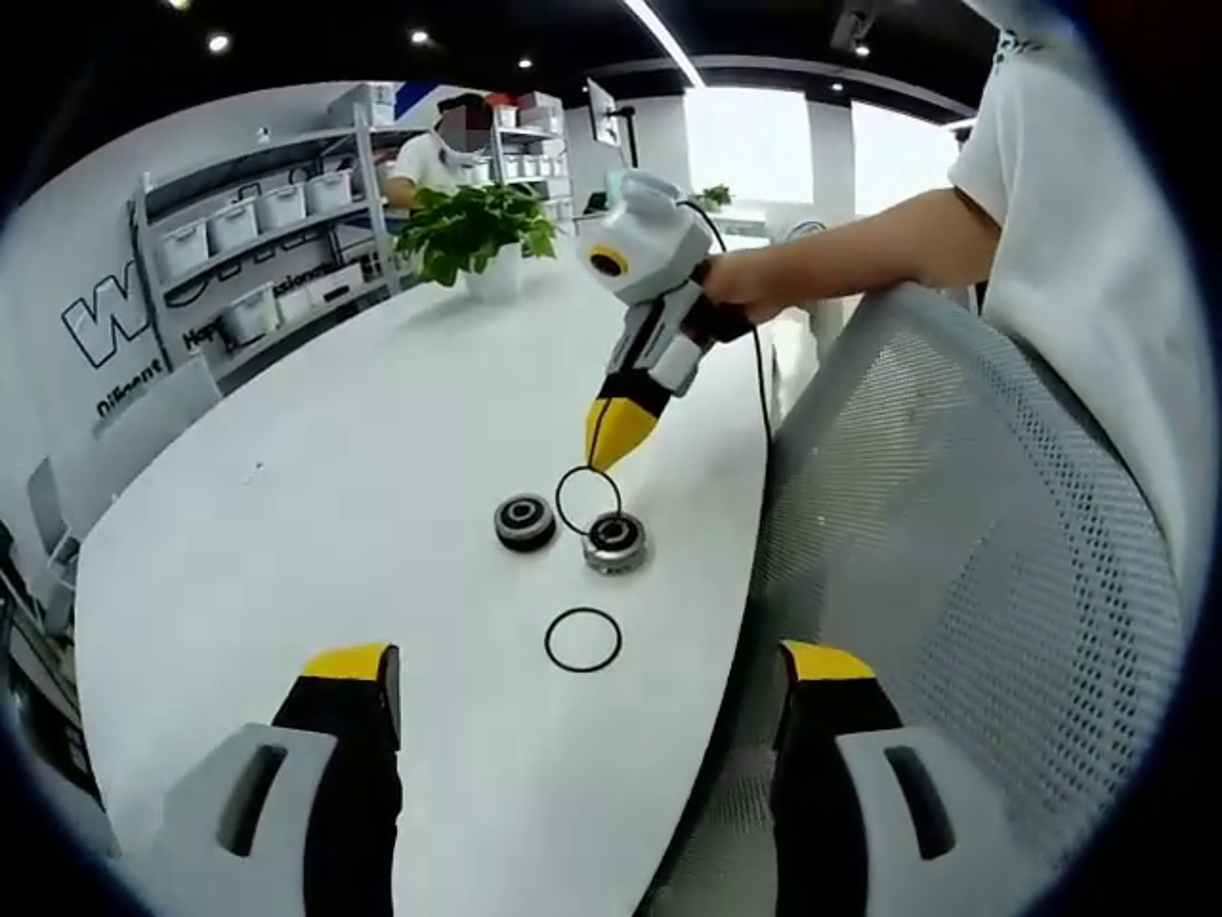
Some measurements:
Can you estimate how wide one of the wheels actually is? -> Approx. 4.3cm.
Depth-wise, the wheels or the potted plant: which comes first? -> The wheels.
